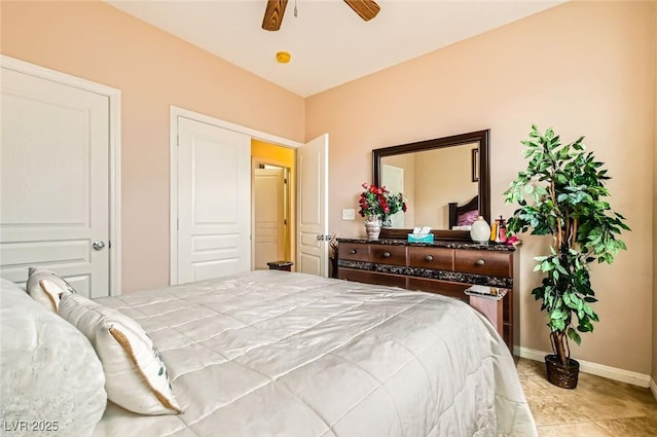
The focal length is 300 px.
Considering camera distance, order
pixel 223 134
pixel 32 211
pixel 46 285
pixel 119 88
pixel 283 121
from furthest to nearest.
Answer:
pixel 283 121 → pixel 223 134 → pixel 119 88 → pixel 32 211 → pixel 46 285

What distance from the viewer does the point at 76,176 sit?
7.40ft

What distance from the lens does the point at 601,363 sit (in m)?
2.21

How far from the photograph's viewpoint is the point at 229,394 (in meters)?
0.68

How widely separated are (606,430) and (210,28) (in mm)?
3964

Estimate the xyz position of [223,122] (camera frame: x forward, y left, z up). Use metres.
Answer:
(3.18, 1.10, 1.00)

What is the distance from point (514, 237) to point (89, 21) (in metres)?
3.68

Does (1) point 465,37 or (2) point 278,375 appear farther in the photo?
(1) point 465,37

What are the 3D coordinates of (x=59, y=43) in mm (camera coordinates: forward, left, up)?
(2175, 1932, 1254)

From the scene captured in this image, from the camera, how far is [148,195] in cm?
264

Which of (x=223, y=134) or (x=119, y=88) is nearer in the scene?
(x=119, y=88)

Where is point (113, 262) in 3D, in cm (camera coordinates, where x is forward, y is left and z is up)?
(241, 171, -35)

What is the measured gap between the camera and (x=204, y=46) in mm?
2985

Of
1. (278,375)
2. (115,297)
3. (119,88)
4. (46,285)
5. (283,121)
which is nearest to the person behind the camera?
(278,375)

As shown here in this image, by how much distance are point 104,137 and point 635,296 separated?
4.09m

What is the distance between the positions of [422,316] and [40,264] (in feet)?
8.29

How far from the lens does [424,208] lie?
3.03m

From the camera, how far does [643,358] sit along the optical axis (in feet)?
6.78

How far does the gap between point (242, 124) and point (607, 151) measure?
3.26 metres

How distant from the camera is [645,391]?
6.55 ft

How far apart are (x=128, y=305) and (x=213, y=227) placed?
6.05 feet

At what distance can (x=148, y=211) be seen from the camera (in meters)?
2.64

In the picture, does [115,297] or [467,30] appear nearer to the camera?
[115,297]
